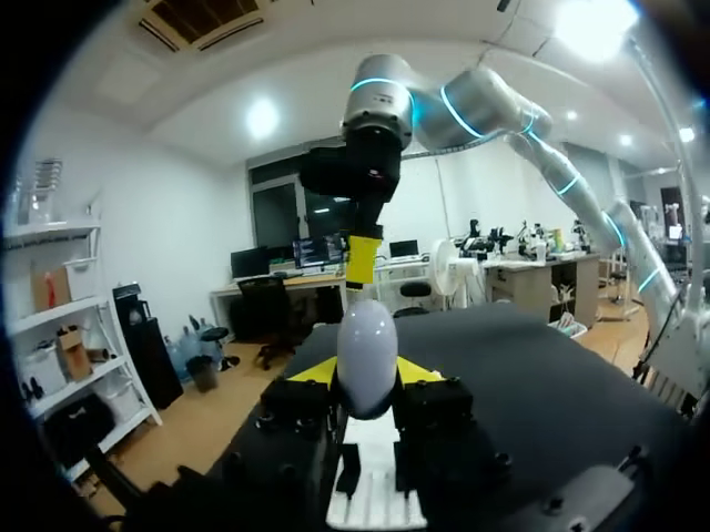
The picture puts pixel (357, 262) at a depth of twenty-two centimetres.
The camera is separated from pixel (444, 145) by thirty centimetres.
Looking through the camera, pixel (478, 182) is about two hundred fifty-nine centimetres away.
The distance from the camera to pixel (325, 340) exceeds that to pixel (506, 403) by thirty-eight centimetres.
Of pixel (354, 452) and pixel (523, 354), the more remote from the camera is pixel (523, 354).
